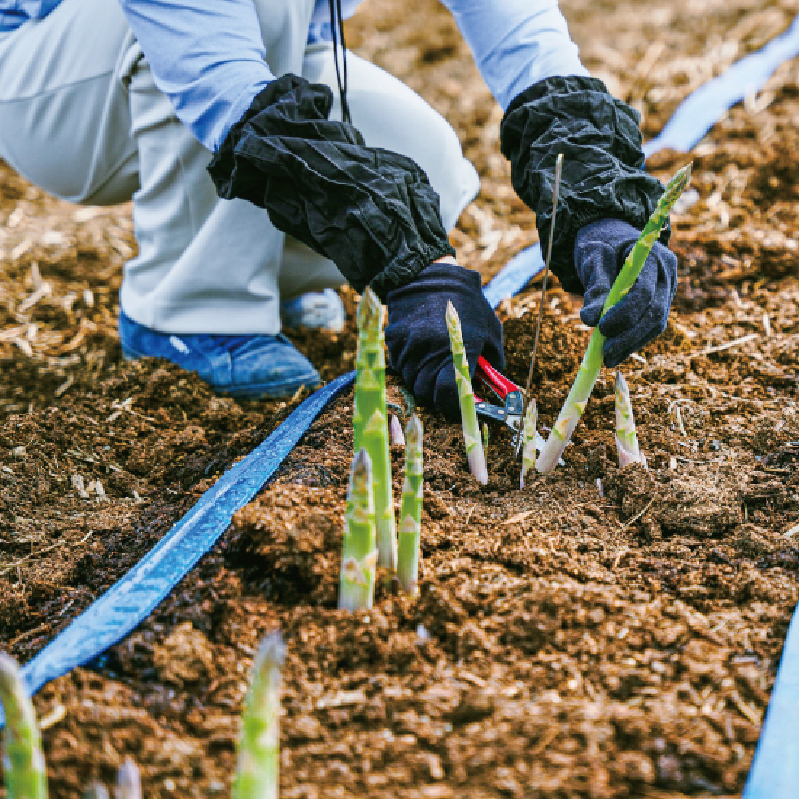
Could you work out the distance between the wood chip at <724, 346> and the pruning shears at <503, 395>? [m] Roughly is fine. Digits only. 0.29
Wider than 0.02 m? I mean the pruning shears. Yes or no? Yes
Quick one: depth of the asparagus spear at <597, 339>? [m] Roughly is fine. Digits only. 0.90
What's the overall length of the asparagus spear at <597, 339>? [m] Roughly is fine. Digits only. 0.27
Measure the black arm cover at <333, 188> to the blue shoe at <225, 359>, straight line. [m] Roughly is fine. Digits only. 0.29
